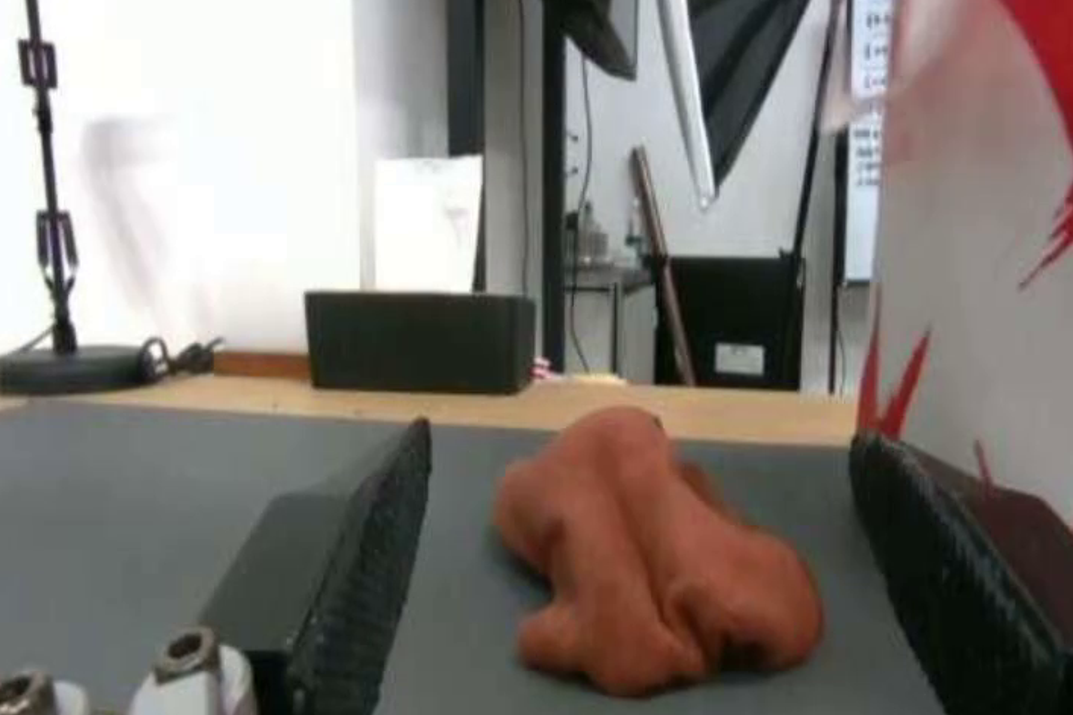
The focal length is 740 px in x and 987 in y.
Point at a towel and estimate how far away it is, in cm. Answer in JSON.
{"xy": [645, 556], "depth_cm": 27.4}
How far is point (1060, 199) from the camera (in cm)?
24.4
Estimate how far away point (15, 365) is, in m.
0.751
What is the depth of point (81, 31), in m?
0.916
